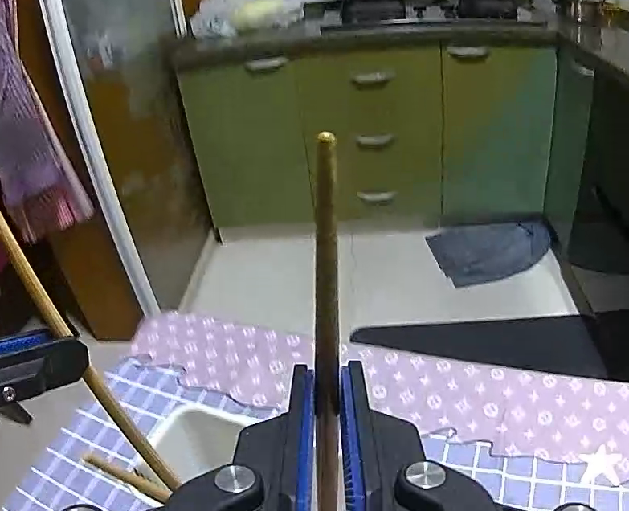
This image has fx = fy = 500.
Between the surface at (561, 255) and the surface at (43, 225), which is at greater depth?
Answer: surface at (561, 255)
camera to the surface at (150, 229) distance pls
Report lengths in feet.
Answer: 4.7
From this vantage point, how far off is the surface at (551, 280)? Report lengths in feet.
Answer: 5.3
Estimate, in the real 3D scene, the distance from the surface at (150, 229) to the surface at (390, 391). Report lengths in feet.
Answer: 3.8
